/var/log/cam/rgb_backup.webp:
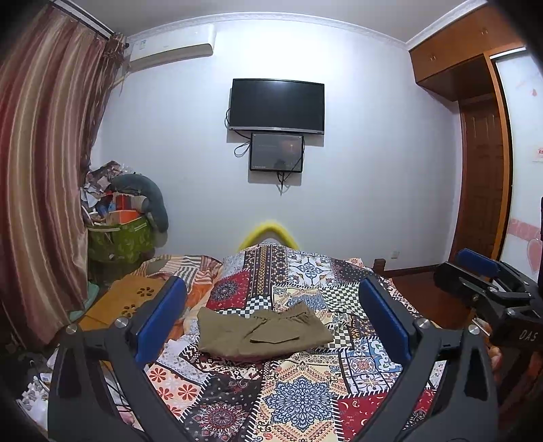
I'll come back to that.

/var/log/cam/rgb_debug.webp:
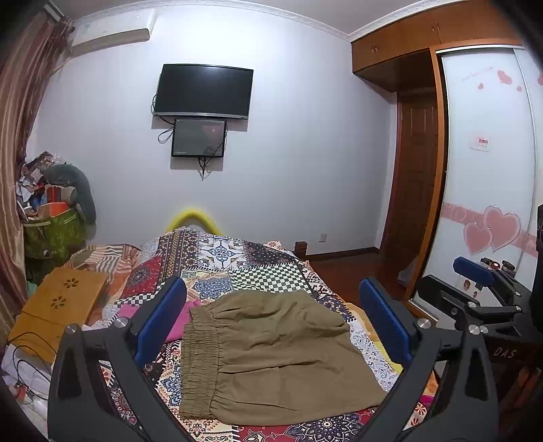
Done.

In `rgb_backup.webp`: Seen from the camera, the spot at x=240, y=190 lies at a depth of 5.3 feet.
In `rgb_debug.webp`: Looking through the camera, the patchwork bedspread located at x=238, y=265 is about 2.6 feet away.
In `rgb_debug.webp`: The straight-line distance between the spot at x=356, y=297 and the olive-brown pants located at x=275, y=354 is 4.7 feet.
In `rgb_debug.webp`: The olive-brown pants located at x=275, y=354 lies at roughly 1.1 feet from the camera.
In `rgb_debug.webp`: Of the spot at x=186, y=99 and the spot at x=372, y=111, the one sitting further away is the spot at x=372, y=111.
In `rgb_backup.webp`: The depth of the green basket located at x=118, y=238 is 3.8 feet.
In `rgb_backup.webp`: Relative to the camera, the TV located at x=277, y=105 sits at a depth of 4.6 feet.
